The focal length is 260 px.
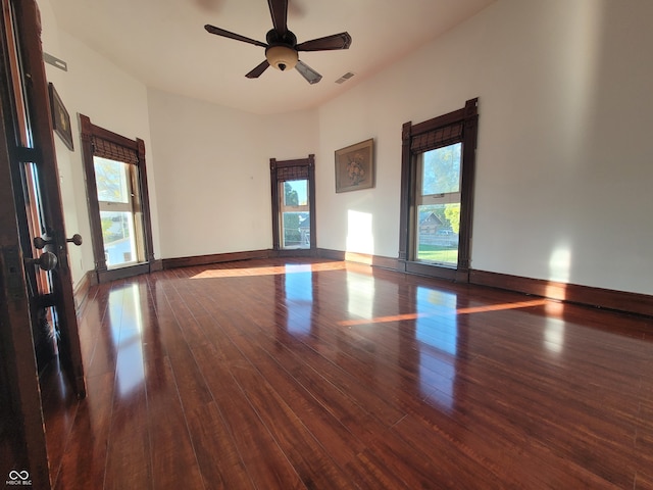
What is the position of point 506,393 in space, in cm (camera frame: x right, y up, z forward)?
(94, -78, 136)

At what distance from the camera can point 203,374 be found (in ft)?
5.14

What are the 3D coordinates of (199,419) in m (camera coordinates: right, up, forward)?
(-0.59, -0.81, 1.20)

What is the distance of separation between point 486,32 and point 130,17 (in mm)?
4261

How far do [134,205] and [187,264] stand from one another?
141cm

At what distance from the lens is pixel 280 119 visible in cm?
592

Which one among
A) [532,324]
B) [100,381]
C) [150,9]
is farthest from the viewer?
[150,9]

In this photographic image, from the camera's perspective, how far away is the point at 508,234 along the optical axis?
10.4ft

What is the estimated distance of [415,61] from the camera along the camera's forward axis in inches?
155

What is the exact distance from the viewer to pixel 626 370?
156cm

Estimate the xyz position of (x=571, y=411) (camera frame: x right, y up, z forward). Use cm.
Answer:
(116, -79, 122)

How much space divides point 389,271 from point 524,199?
2202 millimetres

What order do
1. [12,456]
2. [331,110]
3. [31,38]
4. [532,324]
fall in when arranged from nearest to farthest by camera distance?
1. [12,456]
2. [31,38]
3. [532,324]
4. [331,110]

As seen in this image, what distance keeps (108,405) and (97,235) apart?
11.2 ft

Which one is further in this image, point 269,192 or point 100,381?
point 269,192

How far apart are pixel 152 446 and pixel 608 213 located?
12.6ft

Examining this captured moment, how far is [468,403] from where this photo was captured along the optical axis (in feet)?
4.22

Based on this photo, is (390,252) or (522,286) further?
(390,252)

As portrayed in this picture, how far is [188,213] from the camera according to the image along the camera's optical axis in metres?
5.25

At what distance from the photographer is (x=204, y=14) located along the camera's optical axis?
120 inches

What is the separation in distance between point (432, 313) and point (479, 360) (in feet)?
2.71

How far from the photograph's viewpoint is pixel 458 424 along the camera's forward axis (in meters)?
1.15

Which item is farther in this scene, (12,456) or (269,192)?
(269,192)
